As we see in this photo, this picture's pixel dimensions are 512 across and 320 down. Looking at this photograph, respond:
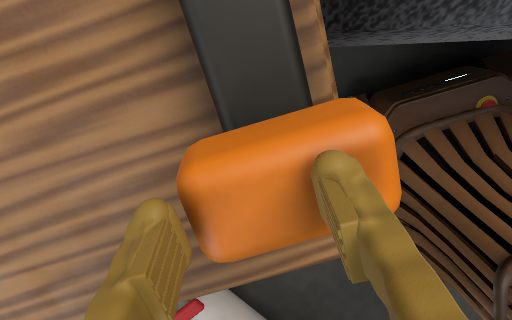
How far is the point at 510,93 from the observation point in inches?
30.37

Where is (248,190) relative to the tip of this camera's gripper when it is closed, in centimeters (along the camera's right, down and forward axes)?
(0.0, -0.7, 0.1)

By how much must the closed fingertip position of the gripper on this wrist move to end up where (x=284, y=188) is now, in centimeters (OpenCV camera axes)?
(1.4, -0.8, 0.2)

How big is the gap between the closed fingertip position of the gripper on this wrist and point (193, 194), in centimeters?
2.2

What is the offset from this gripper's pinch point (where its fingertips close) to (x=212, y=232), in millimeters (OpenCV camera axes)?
(-15, 10, 7)

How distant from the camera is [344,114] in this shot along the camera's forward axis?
5.47 inches

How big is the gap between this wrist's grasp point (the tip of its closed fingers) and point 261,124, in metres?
0.041

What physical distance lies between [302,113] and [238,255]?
66mm

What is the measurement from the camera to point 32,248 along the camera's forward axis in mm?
253

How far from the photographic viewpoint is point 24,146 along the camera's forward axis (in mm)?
224

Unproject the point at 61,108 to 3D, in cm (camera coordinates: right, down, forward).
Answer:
(-11.8, -3.1, 21.7)

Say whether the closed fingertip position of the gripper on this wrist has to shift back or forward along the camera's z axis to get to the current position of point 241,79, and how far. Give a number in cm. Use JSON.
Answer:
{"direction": "forward", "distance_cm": 3.9}

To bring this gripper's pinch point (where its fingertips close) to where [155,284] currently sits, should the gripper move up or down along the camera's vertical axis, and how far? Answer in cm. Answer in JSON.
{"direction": "down", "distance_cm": 1.7}

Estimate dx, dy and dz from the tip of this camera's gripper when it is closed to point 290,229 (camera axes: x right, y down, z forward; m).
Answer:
(0.017, 0.009, 0.009)

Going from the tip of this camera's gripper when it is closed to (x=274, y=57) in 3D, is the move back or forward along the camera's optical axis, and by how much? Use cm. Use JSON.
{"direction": "forward", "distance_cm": 3.6}

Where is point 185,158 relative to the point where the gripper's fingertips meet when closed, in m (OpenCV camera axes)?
(-0.027, -0.019, 0.015)

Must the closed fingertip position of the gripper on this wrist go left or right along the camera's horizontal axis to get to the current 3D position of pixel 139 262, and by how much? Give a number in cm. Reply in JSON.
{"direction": "left", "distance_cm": 3.1}

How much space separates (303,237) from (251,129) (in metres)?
0.050

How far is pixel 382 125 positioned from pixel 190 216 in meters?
0.082

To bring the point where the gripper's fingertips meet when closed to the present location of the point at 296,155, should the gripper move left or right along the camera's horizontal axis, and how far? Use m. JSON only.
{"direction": "right", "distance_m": 0.018}
